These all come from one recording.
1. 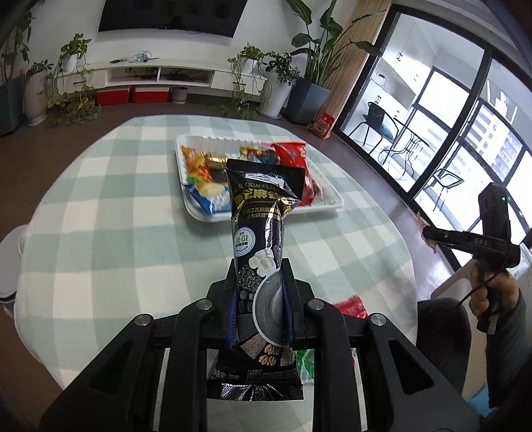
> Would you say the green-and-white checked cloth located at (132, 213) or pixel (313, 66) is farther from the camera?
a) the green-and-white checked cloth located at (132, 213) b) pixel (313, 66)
b)
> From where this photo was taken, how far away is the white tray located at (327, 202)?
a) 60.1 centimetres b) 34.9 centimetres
b)
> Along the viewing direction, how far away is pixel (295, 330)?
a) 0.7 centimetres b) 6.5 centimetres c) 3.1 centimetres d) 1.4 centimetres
b)
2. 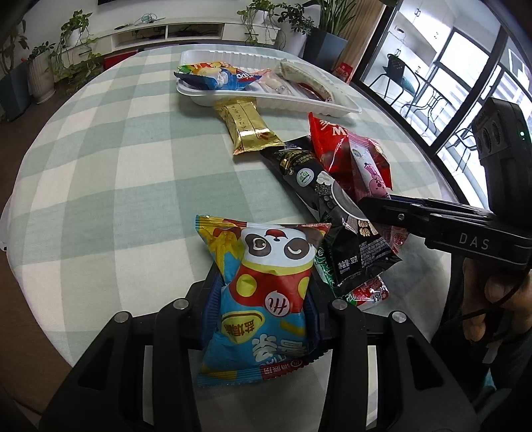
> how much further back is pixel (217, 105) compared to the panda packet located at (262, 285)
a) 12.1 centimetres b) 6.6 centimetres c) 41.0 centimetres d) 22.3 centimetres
a)
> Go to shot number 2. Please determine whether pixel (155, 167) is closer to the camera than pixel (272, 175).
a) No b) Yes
b)
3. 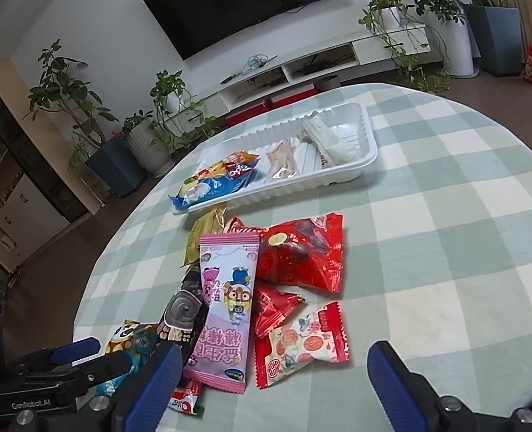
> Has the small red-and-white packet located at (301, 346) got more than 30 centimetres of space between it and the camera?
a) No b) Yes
a)
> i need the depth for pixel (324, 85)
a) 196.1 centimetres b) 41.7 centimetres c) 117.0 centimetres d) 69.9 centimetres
a)
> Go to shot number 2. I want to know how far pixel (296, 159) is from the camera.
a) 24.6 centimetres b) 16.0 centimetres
b)
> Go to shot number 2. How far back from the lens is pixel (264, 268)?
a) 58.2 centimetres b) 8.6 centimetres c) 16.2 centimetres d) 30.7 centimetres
b)
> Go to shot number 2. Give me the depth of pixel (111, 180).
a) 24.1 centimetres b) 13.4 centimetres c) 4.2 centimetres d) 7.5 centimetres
b)
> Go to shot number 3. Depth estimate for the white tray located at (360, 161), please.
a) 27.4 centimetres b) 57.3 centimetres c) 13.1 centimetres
a)
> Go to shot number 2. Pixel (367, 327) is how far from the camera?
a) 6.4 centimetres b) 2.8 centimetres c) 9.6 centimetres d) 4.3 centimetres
a)
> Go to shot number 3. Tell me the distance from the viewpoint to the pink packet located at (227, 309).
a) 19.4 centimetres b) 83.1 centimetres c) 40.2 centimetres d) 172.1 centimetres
a)
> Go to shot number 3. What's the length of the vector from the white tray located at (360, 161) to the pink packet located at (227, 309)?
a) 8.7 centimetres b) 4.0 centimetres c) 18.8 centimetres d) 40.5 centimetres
c)
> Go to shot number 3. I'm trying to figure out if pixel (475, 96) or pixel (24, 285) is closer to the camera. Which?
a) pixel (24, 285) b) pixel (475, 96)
b)
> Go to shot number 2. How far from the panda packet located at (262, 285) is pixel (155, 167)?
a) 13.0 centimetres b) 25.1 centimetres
a)
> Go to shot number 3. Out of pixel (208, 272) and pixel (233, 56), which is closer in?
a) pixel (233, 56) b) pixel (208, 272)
b)
